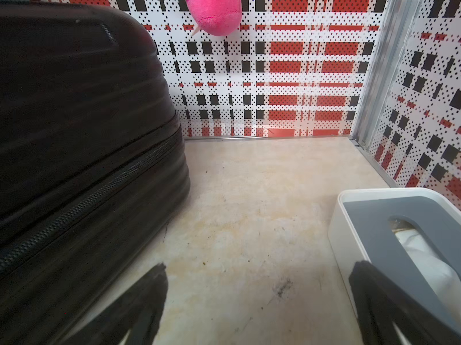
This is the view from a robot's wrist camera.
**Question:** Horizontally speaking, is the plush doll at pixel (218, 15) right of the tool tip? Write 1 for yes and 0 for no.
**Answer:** 0

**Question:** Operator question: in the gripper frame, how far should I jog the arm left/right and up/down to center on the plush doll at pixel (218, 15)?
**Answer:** 61 mm to the left / 153 mm up

